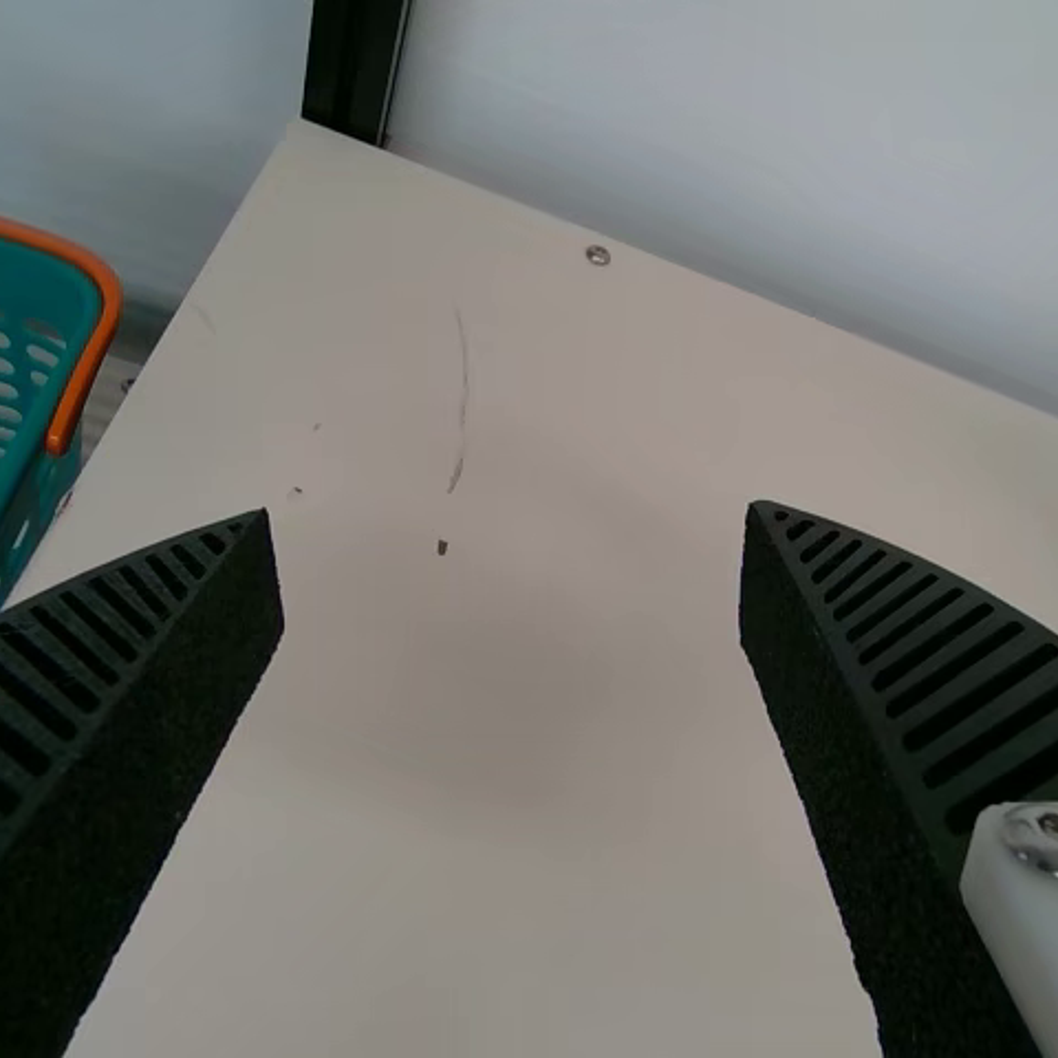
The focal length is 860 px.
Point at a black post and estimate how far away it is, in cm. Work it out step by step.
Position in the image: (351, 65)
Endpoints: (307, 57), (394, 73)
Apparent span = sqrt((394 - 307)**2 + (73 - 57)**2) = 88 px
Real span ~ 4.1 cm
Depth = focal length * real span / apparent span = 860 * 4.1 / 88 = 40.1 cm
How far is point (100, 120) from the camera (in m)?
0.490
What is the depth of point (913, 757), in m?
0.079
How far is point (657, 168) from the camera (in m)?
0.484
